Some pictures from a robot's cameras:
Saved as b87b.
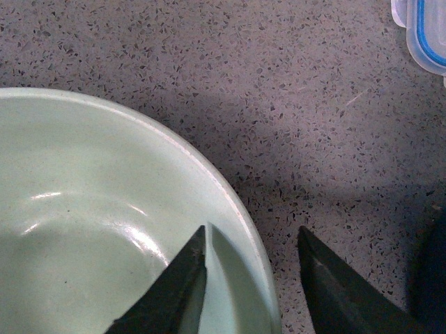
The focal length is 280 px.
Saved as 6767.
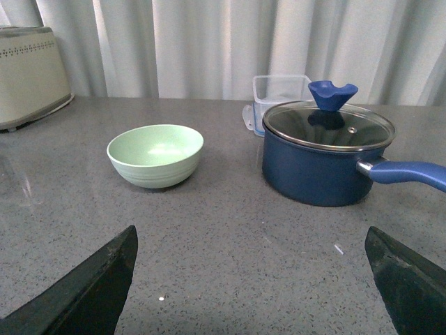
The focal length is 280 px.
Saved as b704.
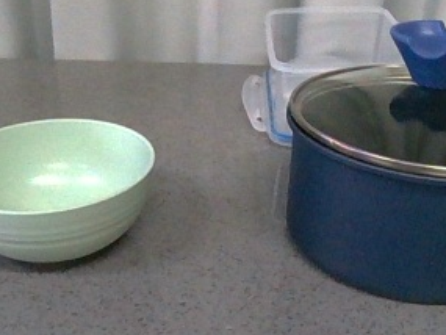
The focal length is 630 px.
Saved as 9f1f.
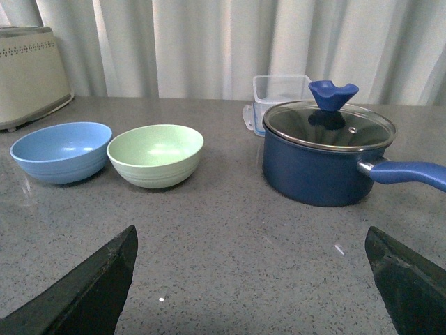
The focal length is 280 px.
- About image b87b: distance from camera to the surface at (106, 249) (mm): 119
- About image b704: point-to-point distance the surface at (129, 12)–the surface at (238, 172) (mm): 357
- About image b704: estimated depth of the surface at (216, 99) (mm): 661
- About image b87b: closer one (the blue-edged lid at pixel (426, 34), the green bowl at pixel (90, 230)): green bowl
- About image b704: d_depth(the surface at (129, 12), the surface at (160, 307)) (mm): 429
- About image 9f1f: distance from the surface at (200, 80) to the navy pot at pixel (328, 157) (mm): 551
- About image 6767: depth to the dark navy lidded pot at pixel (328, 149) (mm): 311
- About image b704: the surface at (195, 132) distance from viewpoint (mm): 585
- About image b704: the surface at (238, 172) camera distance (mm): 508
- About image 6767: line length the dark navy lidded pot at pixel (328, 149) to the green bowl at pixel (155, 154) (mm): 270
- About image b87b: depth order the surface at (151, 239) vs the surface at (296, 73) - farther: surface at (296, 73)
